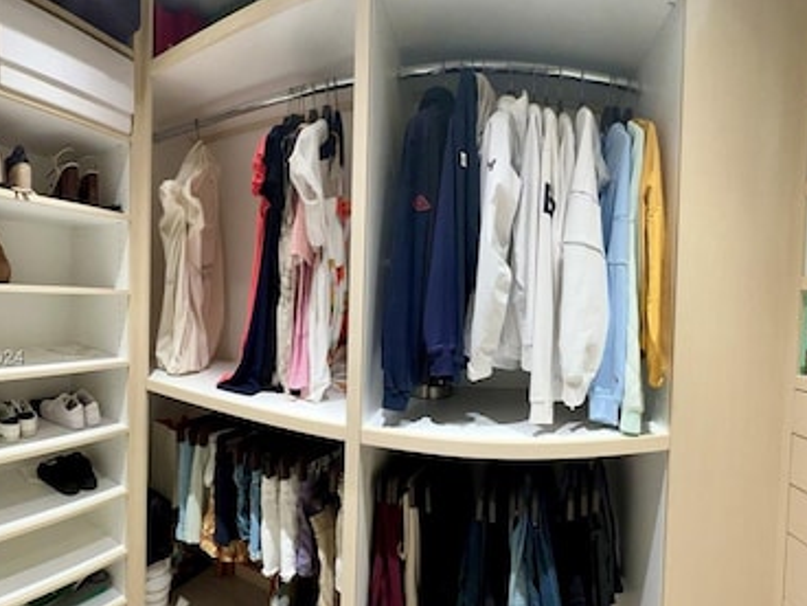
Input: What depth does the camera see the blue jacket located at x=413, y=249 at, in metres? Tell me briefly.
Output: I'd estimate 1.35 m.
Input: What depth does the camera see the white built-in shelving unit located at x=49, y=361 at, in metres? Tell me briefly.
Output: I'd estimate 1.70 m.
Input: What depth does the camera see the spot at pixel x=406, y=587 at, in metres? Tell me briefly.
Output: I'd estimate 1.43 m.
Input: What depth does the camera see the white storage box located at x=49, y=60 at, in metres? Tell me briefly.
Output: I'd estimate 1.52 m.
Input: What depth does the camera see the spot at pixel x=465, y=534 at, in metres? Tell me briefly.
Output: I'd estimate 1.45 m.
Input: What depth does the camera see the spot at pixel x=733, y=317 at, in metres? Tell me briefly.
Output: I'd estimate 1.36 m.
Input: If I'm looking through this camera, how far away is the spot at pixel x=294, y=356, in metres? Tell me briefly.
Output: 1.59 m or so.
